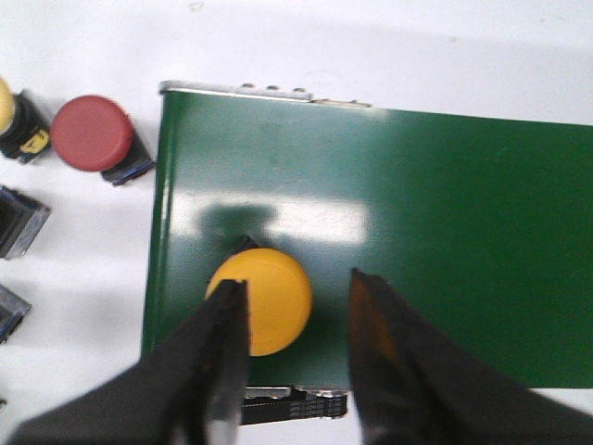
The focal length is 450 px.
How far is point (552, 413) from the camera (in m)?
0.06
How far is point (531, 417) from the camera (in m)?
0.06
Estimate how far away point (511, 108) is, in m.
0.32
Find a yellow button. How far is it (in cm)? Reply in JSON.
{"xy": [6, 99], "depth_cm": 22.5}
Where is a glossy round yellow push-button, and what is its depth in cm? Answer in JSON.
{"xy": [279, 286], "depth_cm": 17.1}
